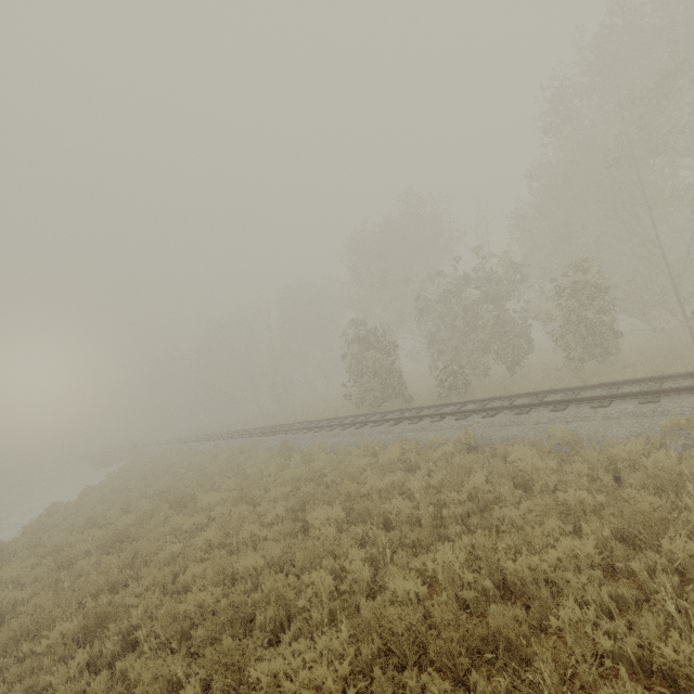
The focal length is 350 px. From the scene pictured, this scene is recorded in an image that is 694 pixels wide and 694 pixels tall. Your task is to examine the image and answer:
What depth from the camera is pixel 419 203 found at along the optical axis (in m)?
30.7

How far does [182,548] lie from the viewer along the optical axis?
8.26 metres

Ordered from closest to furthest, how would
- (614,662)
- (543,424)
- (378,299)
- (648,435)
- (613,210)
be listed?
(614,662) → (648,435) → (543,424) → (613,210) → (378,299)

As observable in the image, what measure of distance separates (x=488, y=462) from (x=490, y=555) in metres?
4.45

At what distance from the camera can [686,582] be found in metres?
4.04

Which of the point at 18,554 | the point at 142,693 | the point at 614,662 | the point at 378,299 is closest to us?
the point at 614,662

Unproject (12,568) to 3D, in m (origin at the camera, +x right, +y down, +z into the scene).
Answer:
(-9.51, 6.30, 9.86)

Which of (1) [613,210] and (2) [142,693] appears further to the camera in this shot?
(1) [613,210]

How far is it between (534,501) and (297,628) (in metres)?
4.42

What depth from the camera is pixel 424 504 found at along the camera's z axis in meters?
6.91

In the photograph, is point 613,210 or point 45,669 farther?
point 613,210

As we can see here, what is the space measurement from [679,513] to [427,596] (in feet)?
12.7

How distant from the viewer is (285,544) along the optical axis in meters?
7.15

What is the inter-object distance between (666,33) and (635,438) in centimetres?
2135

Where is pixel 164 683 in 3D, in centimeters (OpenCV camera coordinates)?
(-228, 421, 434)

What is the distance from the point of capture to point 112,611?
580 centimetres

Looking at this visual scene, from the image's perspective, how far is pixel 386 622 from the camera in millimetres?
4293

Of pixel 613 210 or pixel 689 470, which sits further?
pixel 613 210

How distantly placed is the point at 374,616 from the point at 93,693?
3.82m

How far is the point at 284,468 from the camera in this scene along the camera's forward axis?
13453 millimetres

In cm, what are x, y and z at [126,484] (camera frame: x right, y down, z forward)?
(-1225, 762, 1927)

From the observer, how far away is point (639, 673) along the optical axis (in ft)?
10.4

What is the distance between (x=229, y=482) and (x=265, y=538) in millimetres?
5508
